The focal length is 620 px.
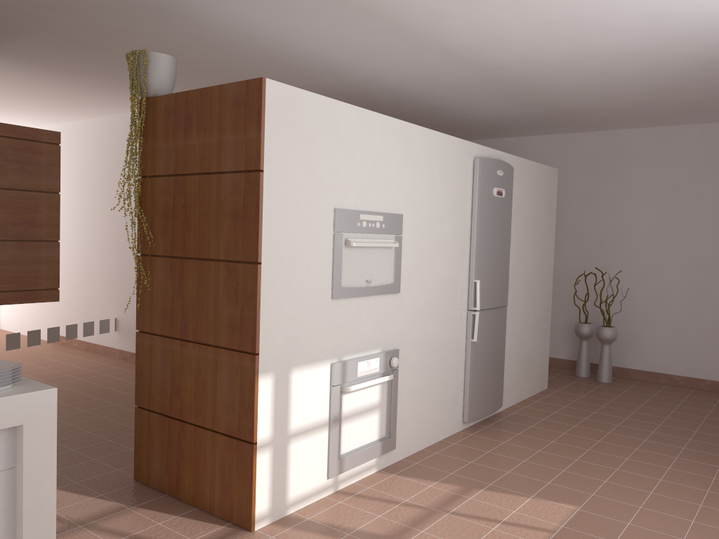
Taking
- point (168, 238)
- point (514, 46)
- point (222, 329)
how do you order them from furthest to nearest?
point (514, 46) → point (168, 238) → point (222, 329)

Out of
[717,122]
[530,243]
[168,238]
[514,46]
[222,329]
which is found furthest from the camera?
[717,122]

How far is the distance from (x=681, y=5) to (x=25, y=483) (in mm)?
3435

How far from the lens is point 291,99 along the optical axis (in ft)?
9.23

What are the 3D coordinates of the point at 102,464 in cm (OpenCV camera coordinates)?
(-145, 110, 350)

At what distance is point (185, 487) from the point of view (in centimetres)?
304

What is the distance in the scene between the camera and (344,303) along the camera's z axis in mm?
3211

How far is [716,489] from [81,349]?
6.05 m

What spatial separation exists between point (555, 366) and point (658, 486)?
329cm

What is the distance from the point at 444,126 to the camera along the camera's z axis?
643cm

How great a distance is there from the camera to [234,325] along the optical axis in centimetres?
281

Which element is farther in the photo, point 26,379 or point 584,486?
point 584,486

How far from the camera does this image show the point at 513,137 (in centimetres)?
695

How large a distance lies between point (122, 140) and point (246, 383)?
172 inches

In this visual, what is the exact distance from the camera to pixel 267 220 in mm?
2735

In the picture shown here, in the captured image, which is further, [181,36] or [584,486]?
[181,36]

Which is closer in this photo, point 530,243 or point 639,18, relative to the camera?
point 639,18

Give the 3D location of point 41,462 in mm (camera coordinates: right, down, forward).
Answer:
(-1035, 629, 2024)

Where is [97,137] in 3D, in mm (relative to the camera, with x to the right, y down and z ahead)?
(-2761, -1386, 6555)

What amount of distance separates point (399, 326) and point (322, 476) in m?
0.97

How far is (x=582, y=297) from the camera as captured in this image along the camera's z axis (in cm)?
653

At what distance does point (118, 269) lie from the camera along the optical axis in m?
6.37

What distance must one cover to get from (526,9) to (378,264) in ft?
4.93
